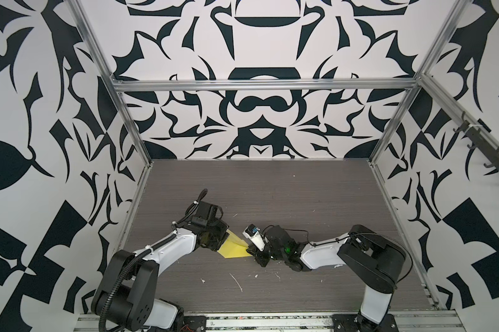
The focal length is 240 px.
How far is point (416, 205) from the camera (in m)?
0.976
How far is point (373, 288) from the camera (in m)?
0.512
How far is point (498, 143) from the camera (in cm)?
65.0
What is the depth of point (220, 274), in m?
0.874
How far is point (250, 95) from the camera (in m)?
1.024
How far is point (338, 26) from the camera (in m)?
0.817
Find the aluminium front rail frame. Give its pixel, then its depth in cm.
(442, 328), 77.6 cm
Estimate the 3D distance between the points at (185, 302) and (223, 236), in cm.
25.9
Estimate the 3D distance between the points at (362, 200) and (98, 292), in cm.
103.0
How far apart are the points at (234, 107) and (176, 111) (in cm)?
26.1
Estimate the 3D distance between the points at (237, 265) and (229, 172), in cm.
52.8
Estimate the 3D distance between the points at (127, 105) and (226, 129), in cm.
44.2
